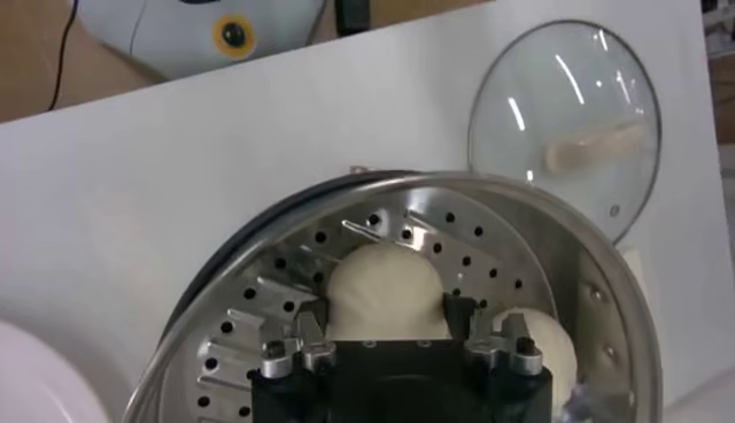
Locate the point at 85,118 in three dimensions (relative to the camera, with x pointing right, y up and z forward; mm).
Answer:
(-237, 83, 312)

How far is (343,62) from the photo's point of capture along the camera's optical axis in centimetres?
37.3

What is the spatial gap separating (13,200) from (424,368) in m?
0.353

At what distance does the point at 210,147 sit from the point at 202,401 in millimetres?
216

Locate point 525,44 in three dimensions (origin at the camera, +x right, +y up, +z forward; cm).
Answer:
(17.8, 19.9, 43.0)

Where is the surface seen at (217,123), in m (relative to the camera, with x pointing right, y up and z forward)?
(-0.139, 0.086, 0.343)

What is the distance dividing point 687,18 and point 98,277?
0.746 m

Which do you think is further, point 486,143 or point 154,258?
point 486,143

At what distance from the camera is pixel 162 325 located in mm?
345

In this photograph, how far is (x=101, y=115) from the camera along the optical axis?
31.5cm

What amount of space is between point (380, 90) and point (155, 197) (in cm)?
23.6

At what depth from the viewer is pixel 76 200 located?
31.6 cm

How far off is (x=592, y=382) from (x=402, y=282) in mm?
163

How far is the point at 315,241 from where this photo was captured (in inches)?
9.02

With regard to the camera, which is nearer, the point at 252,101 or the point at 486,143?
the point at 252,101

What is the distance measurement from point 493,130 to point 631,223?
24.7 cm

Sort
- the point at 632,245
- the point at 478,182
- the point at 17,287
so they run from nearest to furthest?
the point at 478,182 → the point at 17,287 → the point at 632,245

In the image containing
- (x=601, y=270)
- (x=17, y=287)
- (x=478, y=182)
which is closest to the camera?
(x=478, y=182)

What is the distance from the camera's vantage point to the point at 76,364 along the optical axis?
1.069ft

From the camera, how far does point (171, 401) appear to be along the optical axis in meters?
0.211

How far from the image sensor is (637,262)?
1.678 feet

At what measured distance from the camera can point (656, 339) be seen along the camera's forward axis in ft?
0.724

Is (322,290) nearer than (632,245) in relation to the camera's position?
Yes
